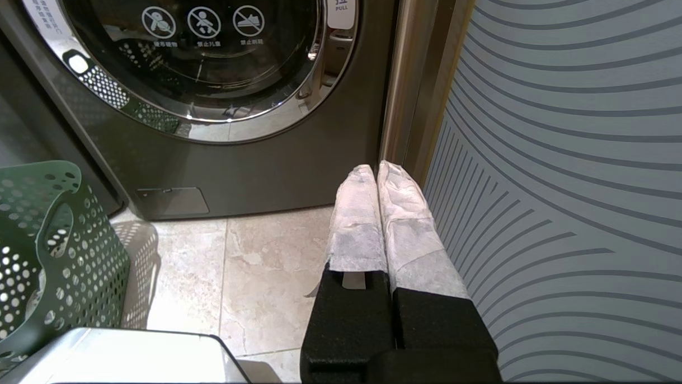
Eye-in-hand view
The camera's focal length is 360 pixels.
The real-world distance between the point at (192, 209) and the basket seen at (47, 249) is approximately 39.3 centimeters.
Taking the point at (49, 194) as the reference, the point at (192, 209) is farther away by 18.2 centimeters.
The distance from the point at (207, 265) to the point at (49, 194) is 38.2 centimeters.
